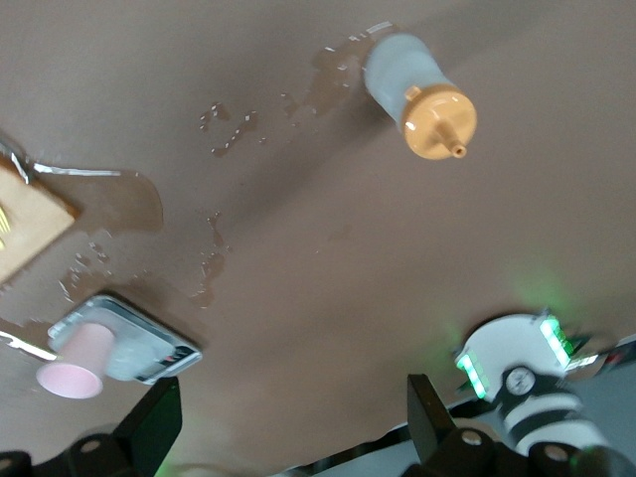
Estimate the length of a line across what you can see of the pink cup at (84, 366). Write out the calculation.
Real span ~ 7.3 cm
Opposite edges: (63, 347), (102, 382)
Span in pixels = sqrt((102 - 63)**2 + (382 - 347)**2) = 52 px
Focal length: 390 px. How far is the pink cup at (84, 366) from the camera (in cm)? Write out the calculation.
Distance from the camera = focal length * real span / span in pixels = 390 * 7.3 / 52 = 54.8 cm
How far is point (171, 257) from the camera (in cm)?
55.5
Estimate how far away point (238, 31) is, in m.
0.378
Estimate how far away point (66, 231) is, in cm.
51.4
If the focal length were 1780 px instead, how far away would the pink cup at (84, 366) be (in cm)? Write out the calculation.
Distance from the camera = focal length * real span / span in pixels = 1780 * 7.3 / 52 = 249.9 cm
